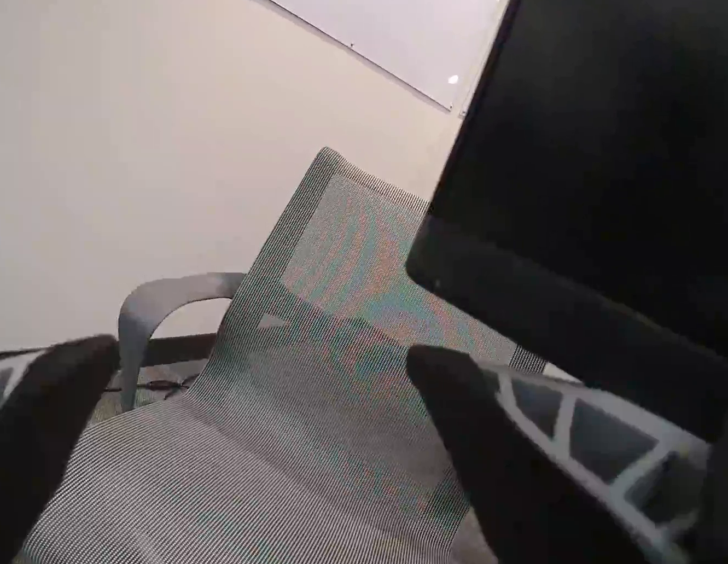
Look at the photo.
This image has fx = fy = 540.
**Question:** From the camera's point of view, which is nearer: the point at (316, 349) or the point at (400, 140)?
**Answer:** the point at (316, 349)

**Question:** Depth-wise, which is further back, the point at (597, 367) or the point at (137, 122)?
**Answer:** the point at (137, 122)

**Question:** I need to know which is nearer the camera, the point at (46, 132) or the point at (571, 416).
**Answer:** the point at (571, 416)

